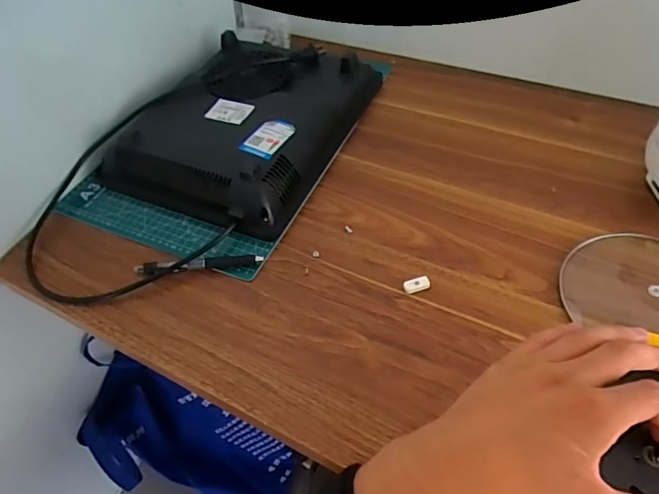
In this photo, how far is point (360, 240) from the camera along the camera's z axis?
0.53 m

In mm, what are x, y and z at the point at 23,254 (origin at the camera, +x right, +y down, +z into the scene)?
(-360, 9, 549)

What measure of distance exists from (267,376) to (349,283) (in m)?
0.13

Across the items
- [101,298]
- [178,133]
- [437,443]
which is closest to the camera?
[437,443]

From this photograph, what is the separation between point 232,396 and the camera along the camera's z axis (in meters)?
0.42

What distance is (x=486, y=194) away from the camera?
1.825 feet

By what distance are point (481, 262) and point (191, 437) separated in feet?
2.34

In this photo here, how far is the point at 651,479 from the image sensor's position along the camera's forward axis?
259 mm

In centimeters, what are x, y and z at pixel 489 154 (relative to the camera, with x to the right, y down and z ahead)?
(20.3, -11.7, 59.5)

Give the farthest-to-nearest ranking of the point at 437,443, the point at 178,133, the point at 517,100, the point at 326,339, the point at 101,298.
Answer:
the point at 517,100 → the point at 178,133 → the point at 101,298 → the point at 326,339 → the point at 437,443

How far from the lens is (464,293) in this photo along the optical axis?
47.3 cm

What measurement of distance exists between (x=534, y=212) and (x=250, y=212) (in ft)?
1.06

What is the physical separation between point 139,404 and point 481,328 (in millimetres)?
698

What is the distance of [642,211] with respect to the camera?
1.708ft

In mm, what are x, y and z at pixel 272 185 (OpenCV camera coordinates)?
(-66, -71, 536)

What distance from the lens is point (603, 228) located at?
20.02 inches

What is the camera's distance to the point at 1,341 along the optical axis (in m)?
0.71

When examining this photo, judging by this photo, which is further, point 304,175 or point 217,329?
point 304,175

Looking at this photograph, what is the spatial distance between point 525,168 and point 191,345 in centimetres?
44.0

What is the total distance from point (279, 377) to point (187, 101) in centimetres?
40.3

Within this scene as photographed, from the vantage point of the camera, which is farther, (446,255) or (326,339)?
(446,255)

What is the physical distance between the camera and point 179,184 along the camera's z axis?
556 millimetres

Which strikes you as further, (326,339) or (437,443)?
(326,339)
